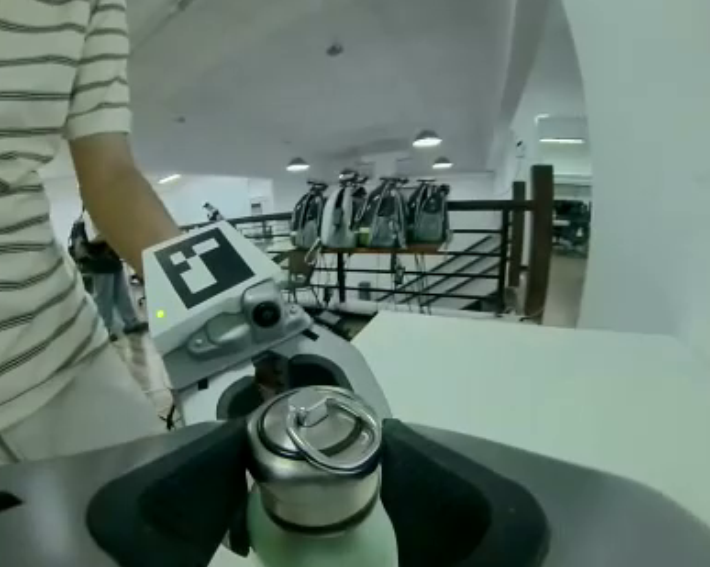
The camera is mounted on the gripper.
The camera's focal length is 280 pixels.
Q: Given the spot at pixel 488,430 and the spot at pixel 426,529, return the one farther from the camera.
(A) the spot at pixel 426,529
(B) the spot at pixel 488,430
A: (B)
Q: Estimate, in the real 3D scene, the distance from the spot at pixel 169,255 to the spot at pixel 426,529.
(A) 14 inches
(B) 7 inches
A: (B)
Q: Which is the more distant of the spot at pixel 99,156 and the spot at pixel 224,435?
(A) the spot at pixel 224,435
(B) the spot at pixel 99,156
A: (B)
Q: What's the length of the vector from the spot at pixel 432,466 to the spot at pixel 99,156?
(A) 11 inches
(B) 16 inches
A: (B)
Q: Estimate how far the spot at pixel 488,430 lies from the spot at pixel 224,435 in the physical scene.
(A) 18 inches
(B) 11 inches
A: (B)
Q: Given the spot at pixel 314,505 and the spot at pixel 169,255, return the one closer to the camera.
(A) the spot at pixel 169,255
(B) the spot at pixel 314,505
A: (B)
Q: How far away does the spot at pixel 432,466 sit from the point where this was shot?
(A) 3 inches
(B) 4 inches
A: (A)
